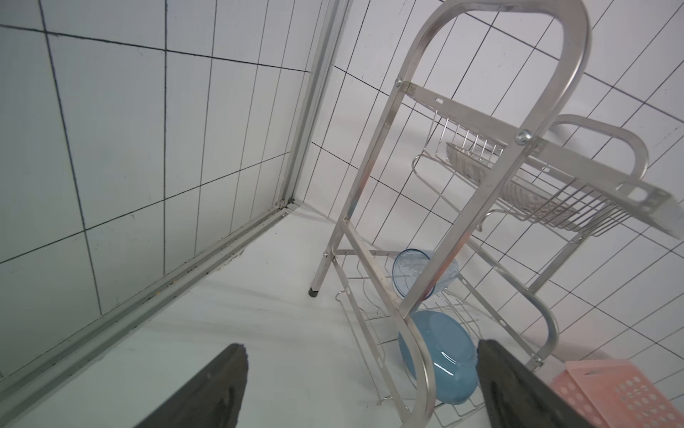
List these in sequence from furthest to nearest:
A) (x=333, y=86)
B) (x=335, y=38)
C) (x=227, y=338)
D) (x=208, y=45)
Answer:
(x=333, y=86), (x=335, y=38), (x=227, y=338), (x=208, y=45)

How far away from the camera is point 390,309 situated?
24.1 centimetres

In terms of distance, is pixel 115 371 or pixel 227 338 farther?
pixel 227 338

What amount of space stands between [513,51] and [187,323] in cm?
63.8

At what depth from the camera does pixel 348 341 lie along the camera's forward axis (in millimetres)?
367

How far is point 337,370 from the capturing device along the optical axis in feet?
1.072

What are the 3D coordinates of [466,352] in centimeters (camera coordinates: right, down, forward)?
(15.1, 16.9, 31.0)

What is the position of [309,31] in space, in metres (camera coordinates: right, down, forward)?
(-0.070, -0.302, 0.423)

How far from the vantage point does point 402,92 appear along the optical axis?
0.273 metres

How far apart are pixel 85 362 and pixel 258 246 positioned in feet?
0.791

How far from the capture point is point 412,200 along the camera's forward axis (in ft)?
1.833

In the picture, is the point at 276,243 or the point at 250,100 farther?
the point at 276,243

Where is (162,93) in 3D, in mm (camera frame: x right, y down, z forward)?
(-196, -118, 251)

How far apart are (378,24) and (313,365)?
21.69 inches

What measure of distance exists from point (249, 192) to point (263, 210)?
3.50 inches

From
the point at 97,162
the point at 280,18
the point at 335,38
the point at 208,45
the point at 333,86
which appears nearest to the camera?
the point at 97,162

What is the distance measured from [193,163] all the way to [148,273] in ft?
0.530

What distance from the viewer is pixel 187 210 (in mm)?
358

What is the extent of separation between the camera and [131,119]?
9.27 inches

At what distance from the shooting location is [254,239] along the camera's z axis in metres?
0.470

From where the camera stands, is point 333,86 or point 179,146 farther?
point 333,86

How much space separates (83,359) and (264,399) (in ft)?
0.647

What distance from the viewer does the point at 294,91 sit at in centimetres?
46.1
